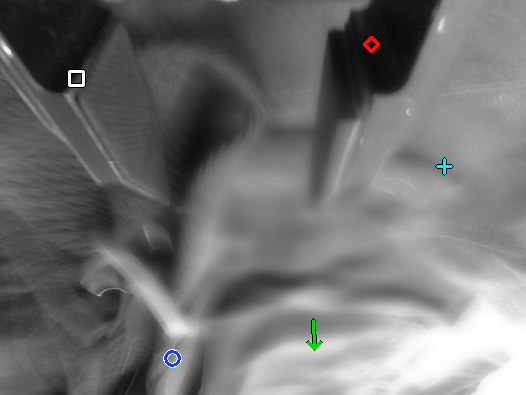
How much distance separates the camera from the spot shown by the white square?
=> 6.0 cm
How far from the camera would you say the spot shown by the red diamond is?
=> 6.4 cm
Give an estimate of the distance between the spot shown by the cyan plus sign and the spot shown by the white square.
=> 16.6 cm
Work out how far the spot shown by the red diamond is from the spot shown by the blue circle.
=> 14.0 cm
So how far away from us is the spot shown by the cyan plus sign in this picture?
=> 16.5 cm
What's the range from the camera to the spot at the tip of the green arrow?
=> 21.6 cm
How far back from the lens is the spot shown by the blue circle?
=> 14.0 cm
